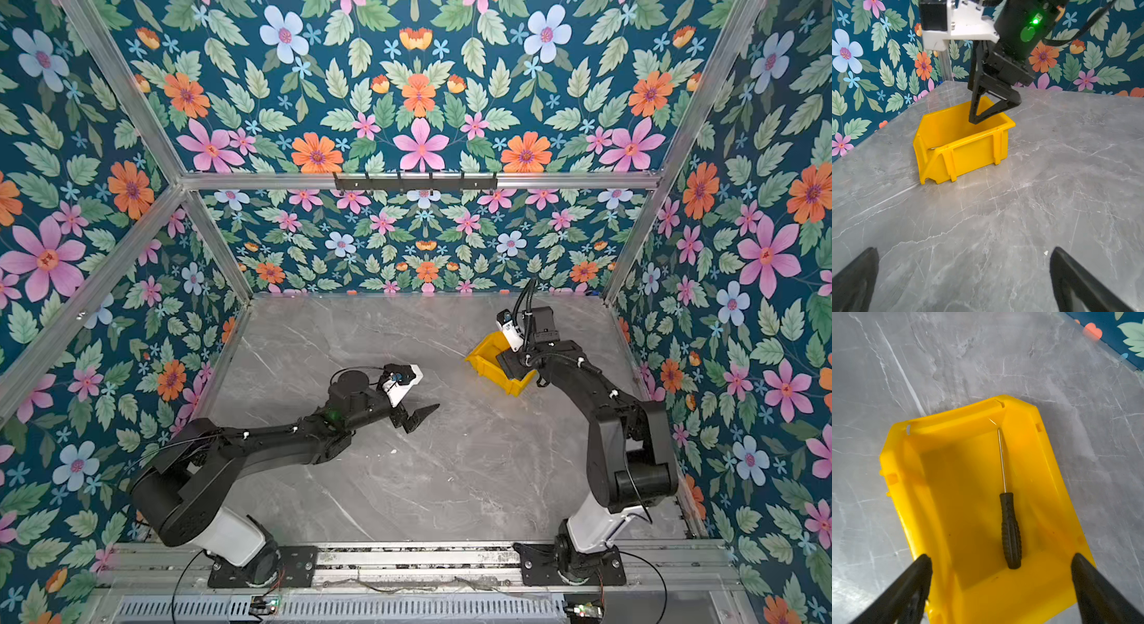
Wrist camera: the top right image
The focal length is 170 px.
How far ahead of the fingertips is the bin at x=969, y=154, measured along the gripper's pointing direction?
21.8 cm
